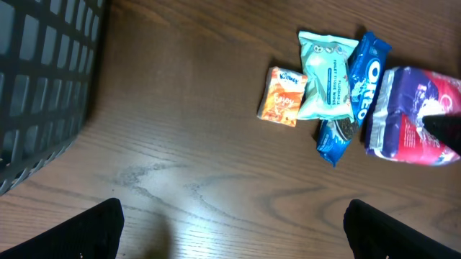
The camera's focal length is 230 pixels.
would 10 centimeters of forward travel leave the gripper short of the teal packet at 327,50 Yes.
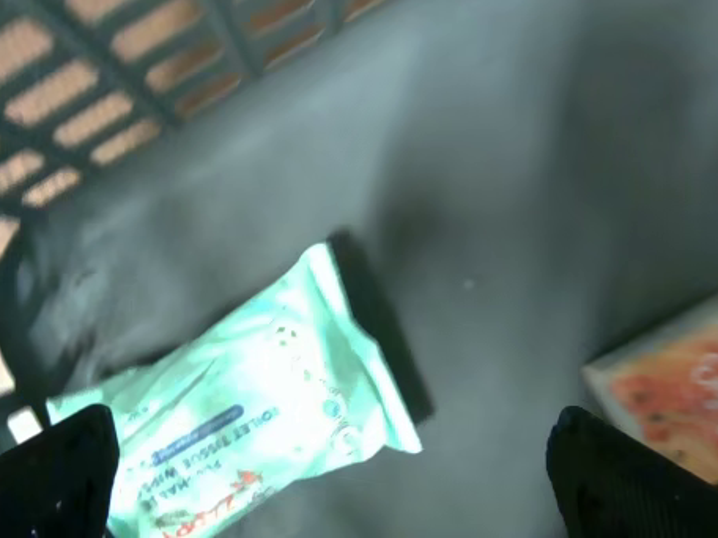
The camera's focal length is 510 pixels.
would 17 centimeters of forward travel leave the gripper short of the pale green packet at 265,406 No.
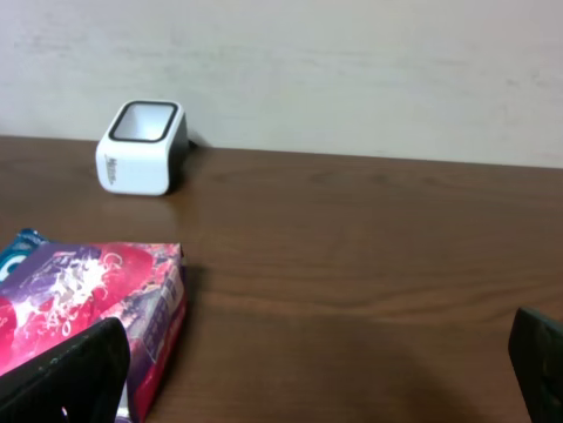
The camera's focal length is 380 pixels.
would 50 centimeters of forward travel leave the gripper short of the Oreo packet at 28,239 No.
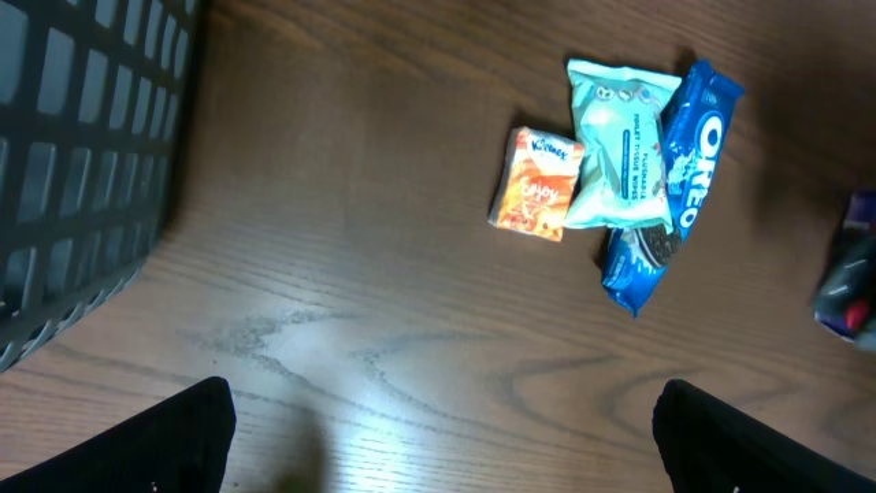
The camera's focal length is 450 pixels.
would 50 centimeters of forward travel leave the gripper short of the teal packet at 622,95 No.
